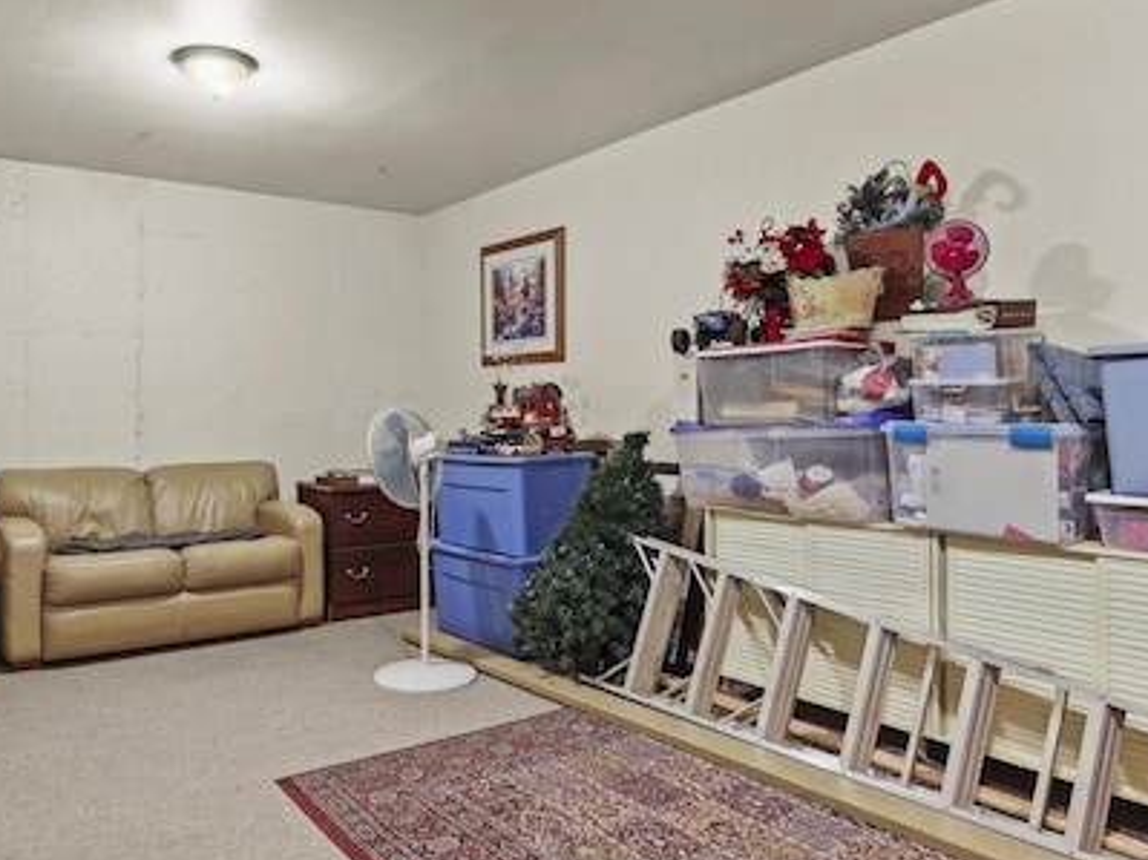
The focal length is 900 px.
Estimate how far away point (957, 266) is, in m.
3.029
